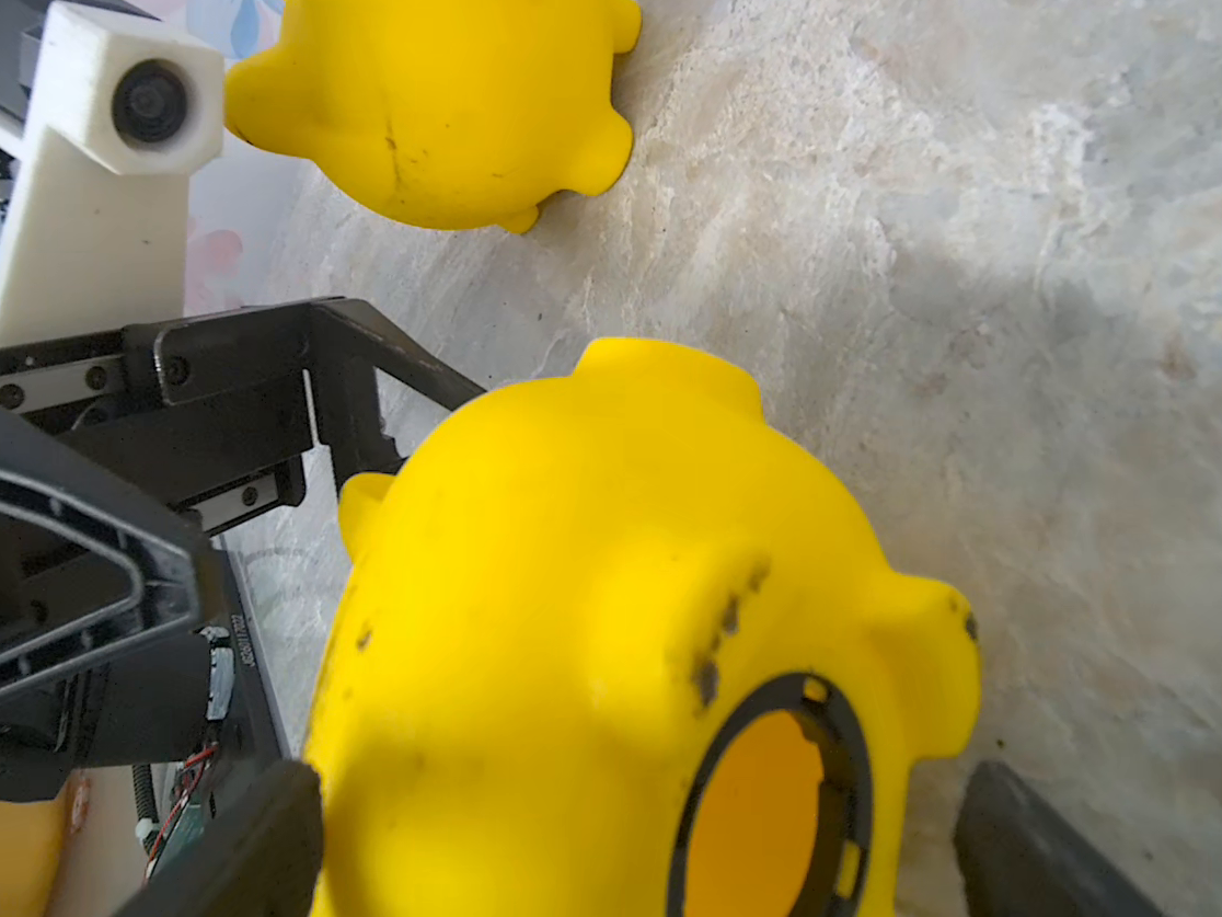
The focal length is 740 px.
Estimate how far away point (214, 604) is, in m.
0.132
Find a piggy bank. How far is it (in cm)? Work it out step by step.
Pixel: (436, 67)
Edges: (284, 11), (610, 76)
Apparent span = sqrt((610 - 284)**2 + (76 - 11)**2) = 332 px
True span ~ 9.7 cm
Distance from the camera = focal length * true span / apparent span = 740 * 9.7 / 332 = 21.6 cm
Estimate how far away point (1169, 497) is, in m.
0.124
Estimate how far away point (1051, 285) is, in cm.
14.6
